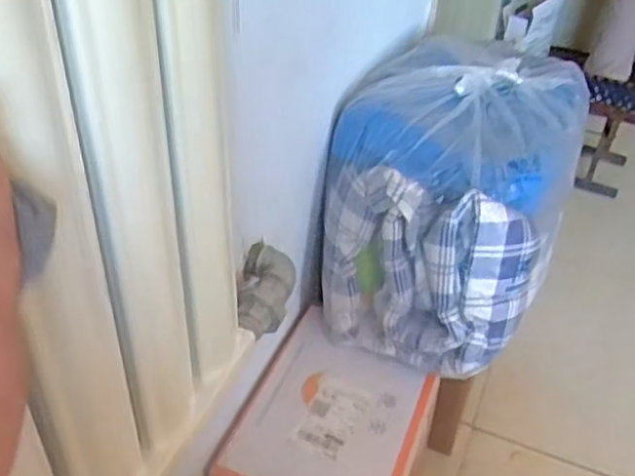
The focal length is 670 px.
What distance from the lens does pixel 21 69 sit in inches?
12.74

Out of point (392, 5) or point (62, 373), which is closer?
point (62, 373)

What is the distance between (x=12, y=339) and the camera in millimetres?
282

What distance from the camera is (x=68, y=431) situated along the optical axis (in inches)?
18.18

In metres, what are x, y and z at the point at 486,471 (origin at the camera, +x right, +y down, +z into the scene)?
(0.299, 0.414, 1.193)

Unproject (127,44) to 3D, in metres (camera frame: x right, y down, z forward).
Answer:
(-0.111, -0.113, 0.392)

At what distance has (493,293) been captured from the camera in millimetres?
856

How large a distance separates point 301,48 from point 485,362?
0.47 meters

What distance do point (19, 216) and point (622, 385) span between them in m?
1.55

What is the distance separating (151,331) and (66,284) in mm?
127

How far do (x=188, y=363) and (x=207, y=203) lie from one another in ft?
0.51

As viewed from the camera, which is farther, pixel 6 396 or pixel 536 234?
pixel 536 234

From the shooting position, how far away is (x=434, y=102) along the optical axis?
2.941 ft

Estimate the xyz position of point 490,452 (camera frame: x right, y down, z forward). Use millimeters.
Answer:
(314, 389, 1224)

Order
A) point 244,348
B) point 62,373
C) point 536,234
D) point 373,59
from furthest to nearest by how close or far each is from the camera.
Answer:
point 373,59 > point 536,234 > point 244,348 > point 62,373

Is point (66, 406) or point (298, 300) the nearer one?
point (66, 406)

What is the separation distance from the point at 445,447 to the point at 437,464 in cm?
4.0

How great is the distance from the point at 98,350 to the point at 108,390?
4.7 centimetres

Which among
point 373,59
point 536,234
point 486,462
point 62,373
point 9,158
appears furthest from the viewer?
point 486,462

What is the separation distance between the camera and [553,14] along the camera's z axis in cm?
182.0

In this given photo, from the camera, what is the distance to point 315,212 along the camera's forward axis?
37.53 inches

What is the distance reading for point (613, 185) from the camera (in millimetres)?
1738

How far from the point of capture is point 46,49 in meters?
0.34
